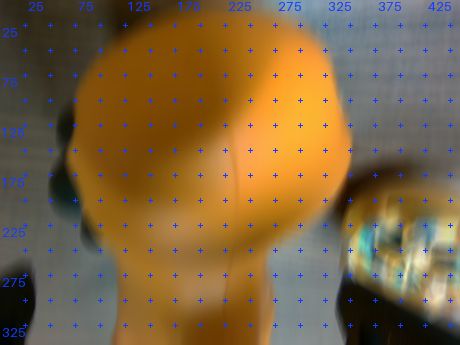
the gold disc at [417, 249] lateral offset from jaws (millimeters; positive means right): 79
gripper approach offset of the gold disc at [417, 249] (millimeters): 12
